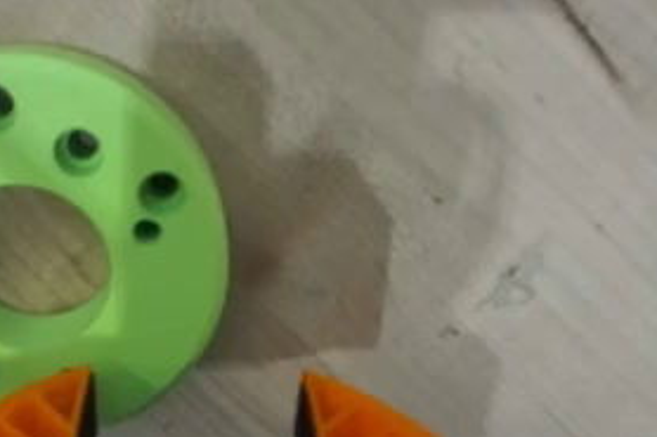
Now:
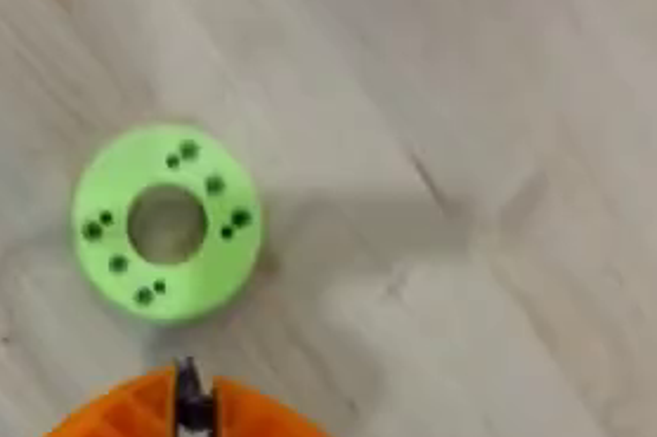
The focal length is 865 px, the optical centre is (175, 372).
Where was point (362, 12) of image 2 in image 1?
out of view
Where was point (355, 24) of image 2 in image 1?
out of view
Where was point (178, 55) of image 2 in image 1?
out of view
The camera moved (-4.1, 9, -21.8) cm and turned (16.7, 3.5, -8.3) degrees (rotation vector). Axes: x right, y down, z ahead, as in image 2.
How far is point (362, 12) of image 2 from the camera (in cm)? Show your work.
Match in image 1: out of view, so can't triangulate
Depth by eye ≈ 40.2 cm
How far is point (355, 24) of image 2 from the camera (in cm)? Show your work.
Match in image 1: out of view, so can't triangulate
Depth by eye ≈ 40.3 cm
